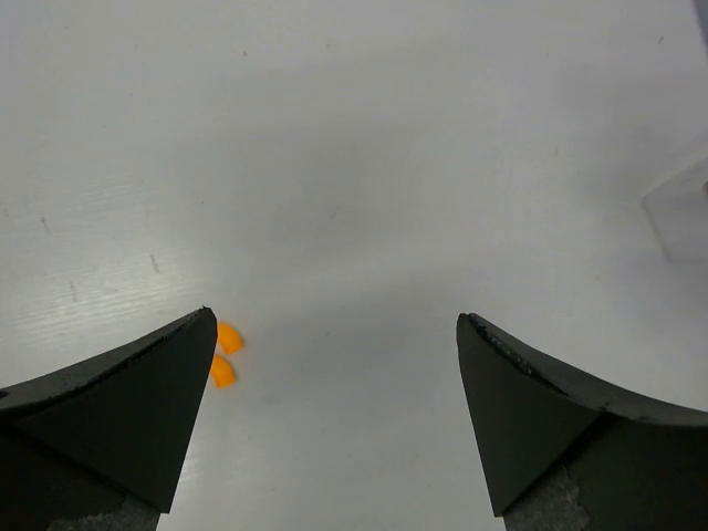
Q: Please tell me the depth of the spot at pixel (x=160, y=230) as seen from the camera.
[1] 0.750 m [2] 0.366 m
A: 2
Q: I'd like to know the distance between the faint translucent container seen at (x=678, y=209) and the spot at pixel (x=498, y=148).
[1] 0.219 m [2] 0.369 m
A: 1
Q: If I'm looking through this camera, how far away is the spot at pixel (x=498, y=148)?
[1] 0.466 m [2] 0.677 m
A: 1
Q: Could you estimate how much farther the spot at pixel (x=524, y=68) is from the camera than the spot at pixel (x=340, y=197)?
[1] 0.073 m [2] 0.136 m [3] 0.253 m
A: 1
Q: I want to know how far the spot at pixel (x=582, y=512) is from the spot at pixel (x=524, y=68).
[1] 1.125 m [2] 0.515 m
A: 2
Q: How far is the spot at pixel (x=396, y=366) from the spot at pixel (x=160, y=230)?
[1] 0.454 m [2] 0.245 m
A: 2
